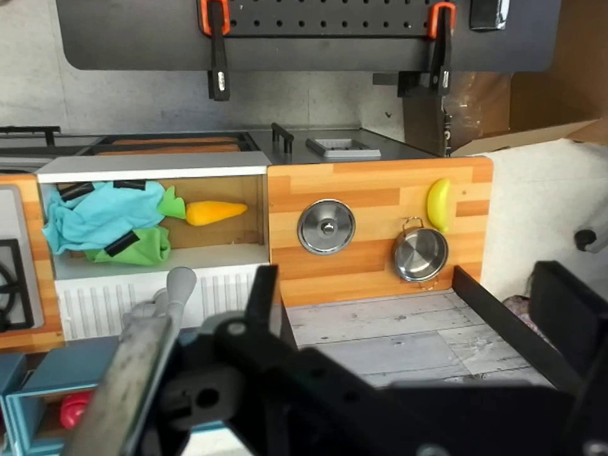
Query: What is the Euclidean distance between the surface at <492, 132> and the surface at <201, 280>? Measure in centimeters.
Result: 103.5 cm
Query: How far is the surface at <359, 302> from me, looking through this camera? Measure in centimeters.
Result: 85.2 cm
Query: How far is the surface at <480, 187> to the surface at <359, 302>? Measure in centimeters.
Result: 30.1 cm
Query: What depth does the camera see the surface at <201, 284> at? Measure in centimeters.
Result: 78.0 cm
Query: What is the distance between the camera and the surface at <492, 132>? Measure in centimeters.
Result: 139.0 cm
